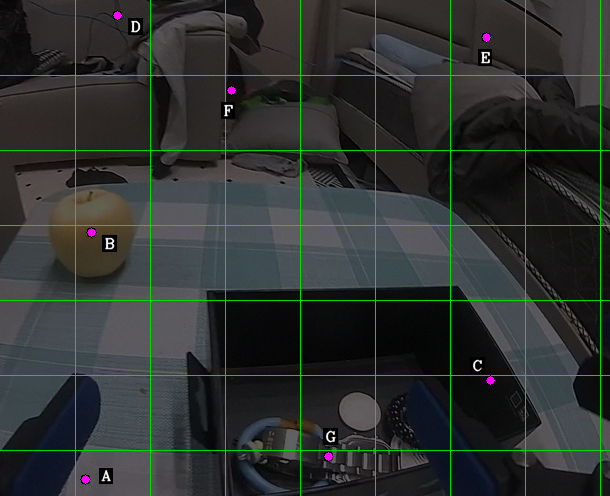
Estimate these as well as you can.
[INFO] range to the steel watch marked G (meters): 0.175
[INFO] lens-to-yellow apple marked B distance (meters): 0.245
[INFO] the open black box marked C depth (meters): 0.200
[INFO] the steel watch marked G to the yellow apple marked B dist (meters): 0.228
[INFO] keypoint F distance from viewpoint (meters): 1.744
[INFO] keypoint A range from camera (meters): 0.147
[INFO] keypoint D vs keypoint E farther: keypoint E
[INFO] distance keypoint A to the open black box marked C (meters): 0.250
